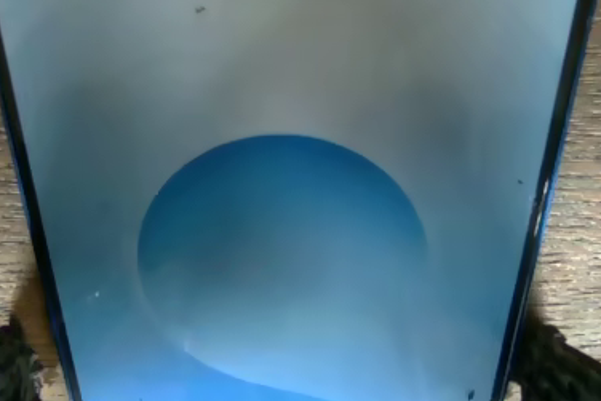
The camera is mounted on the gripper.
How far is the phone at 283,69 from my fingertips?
2.2 inches.
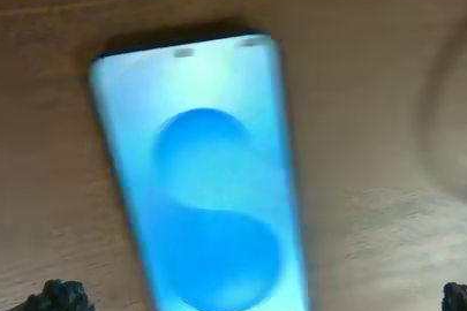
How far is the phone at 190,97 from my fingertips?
3.7 inches.
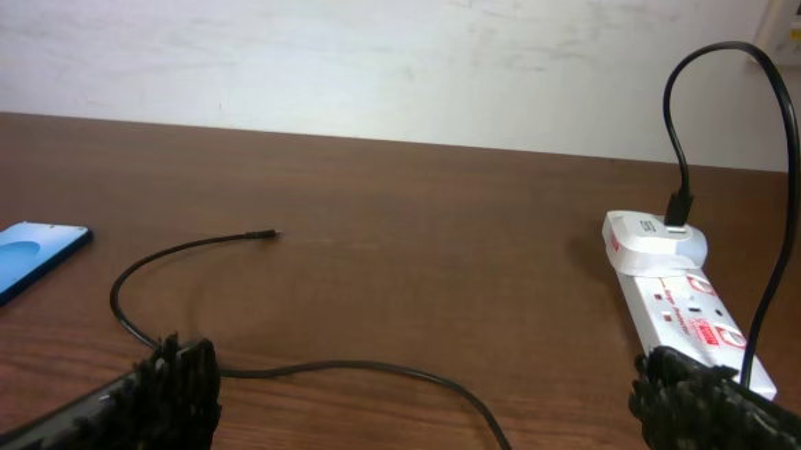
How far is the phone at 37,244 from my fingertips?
17.4 inches.
